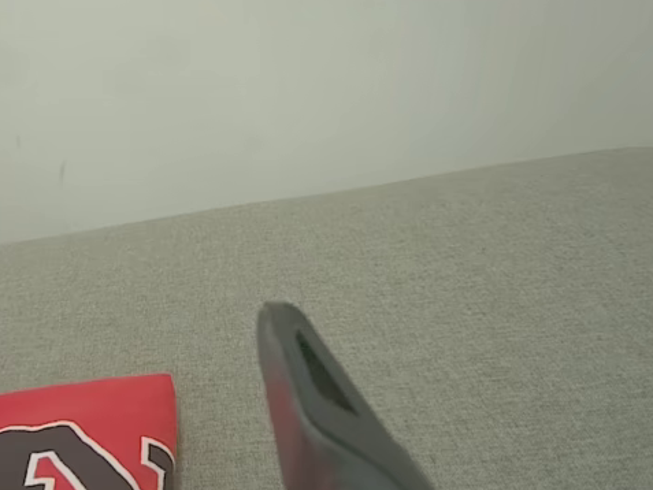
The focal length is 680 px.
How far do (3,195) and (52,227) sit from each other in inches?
2.23

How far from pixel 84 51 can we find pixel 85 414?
420 mm

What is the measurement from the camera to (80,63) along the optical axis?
0.569m

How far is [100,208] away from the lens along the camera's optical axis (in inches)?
24.49

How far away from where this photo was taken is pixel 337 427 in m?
0.088

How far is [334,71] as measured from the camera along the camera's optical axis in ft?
2.010

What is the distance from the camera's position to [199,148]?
0.617 meters

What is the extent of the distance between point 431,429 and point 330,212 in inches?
8.29

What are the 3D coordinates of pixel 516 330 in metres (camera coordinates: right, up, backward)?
(0.081, -0.038, -0.324)

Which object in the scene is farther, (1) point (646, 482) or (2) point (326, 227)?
(2) point (326, 227)

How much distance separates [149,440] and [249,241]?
202mm

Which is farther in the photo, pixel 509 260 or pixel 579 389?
pixel 509 260

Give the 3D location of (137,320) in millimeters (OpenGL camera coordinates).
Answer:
(-97, -39, -339)

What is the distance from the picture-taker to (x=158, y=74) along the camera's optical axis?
23.05 inches

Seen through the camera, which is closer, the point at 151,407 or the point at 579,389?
the point at 151,407

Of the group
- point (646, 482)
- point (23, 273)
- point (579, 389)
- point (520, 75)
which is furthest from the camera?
point (520, 75)

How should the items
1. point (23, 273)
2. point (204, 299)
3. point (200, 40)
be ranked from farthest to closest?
point (200, 40) → point (23, 273) → point (204, 299)

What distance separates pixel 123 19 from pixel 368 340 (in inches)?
15.28

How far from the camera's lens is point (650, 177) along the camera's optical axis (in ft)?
1.576

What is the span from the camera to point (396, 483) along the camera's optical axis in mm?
81

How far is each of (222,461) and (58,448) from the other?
0.066 meters

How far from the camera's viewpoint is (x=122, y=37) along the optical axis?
0.568 meters

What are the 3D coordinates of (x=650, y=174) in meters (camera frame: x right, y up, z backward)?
(0.196, 0.042, -0.486)
